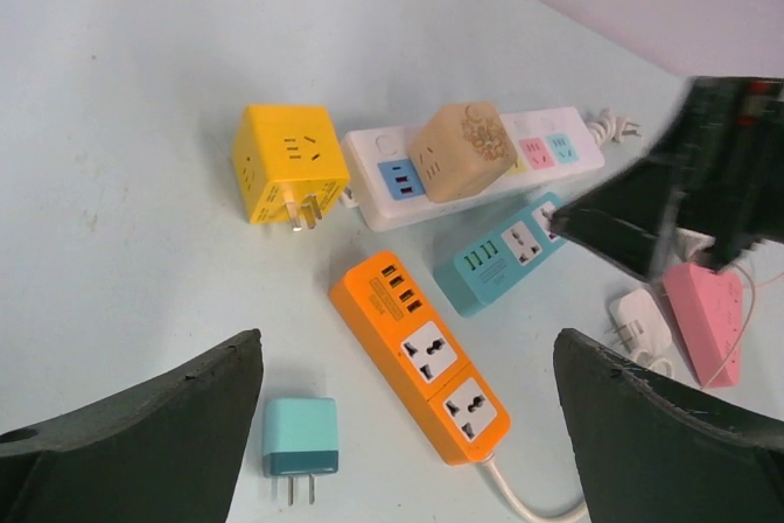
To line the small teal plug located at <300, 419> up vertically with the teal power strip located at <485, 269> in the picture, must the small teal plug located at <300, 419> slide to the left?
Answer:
No
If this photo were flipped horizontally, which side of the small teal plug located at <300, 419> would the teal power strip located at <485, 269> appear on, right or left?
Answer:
Left
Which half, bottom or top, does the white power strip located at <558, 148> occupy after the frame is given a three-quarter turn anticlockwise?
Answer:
Bottom
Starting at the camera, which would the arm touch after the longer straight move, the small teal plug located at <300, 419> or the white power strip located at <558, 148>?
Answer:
The white power strip
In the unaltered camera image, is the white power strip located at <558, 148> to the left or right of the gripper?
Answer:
Right
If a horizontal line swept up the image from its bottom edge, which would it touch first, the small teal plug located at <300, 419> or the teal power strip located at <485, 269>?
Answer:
The small teal plug
